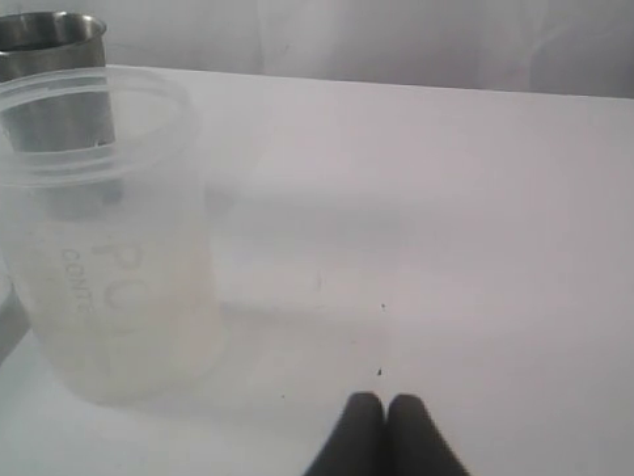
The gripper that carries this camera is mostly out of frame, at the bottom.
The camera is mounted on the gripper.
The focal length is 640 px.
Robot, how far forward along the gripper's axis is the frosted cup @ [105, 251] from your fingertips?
15.3 cm

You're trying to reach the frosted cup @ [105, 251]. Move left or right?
left

